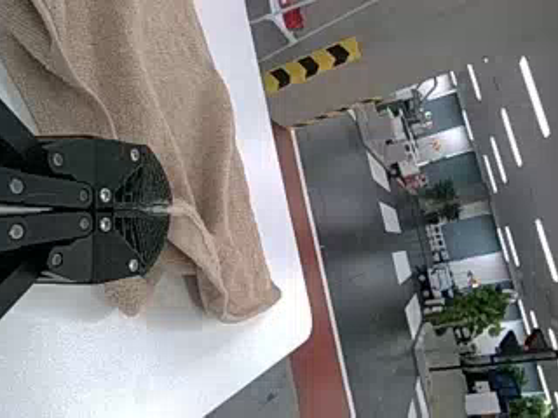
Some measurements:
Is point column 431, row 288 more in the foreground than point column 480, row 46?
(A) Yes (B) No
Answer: (B) No
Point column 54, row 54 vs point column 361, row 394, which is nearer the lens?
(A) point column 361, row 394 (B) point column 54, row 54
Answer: (B) point column 54, row 54
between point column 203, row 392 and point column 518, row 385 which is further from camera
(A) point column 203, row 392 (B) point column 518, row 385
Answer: (B) point column 518, row 385
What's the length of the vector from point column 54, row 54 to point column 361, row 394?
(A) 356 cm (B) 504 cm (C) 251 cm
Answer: (A) 356 cm
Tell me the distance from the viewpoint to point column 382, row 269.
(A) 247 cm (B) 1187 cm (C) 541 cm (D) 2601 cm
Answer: (C) 541 cm
